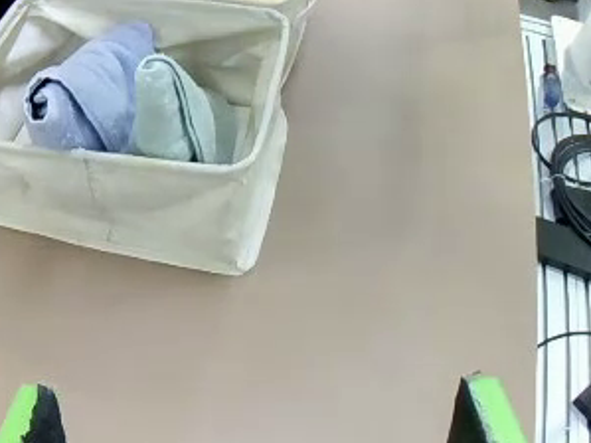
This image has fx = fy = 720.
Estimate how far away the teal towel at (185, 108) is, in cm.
56.9
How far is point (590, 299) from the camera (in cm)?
80.9
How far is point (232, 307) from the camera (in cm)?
61.7
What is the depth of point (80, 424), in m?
0.54
